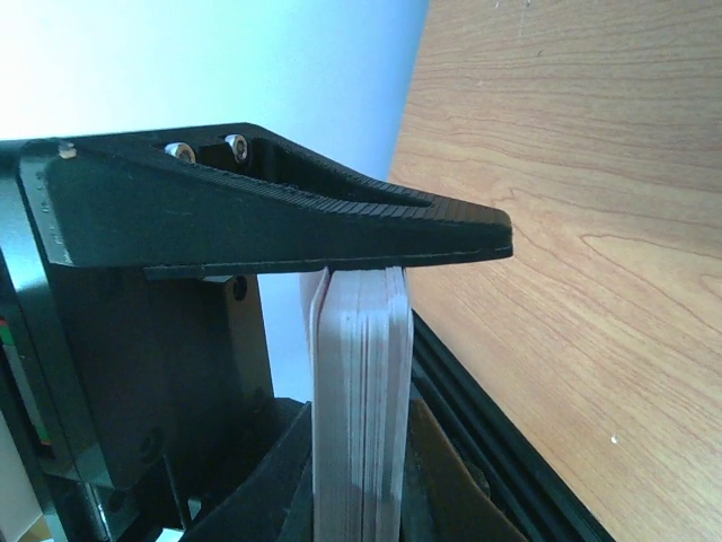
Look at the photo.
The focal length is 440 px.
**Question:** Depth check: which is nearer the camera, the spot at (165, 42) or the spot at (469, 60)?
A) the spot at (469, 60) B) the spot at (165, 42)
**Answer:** A

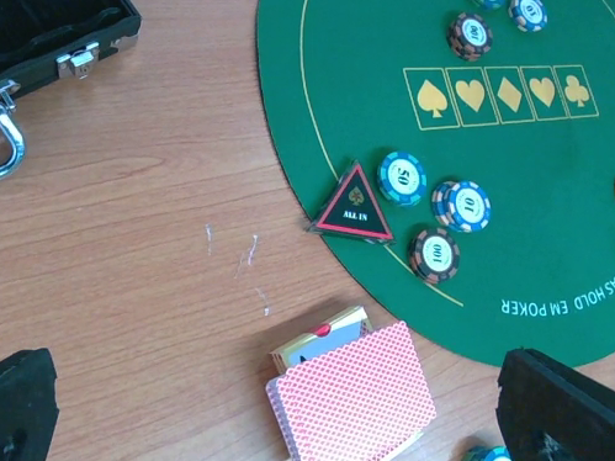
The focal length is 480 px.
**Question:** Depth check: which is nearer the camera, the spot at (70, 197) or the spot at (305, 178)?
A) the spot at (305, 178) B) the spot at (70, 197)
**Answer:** B

